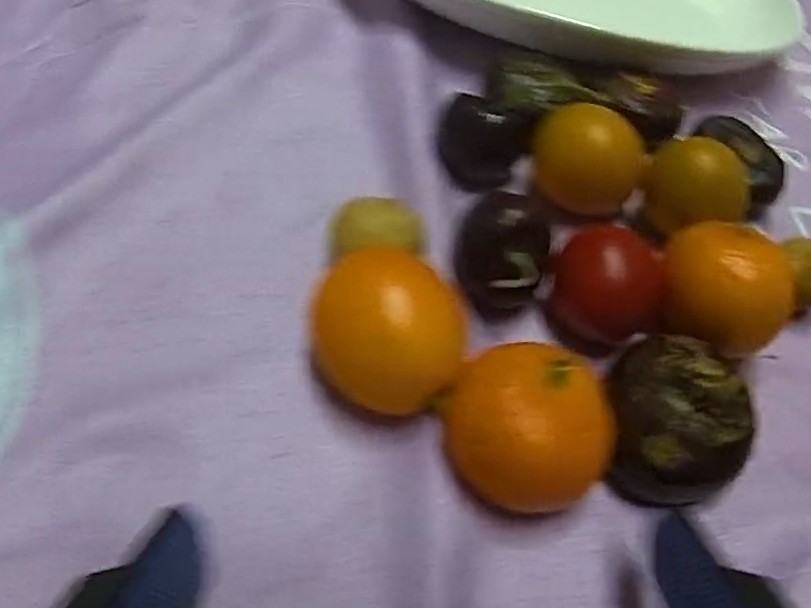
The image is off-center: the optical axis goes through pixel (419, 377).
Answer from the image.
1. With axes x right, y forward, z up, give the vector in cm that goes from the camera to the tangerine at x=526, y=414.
(2.1, 12.3, -1.4)
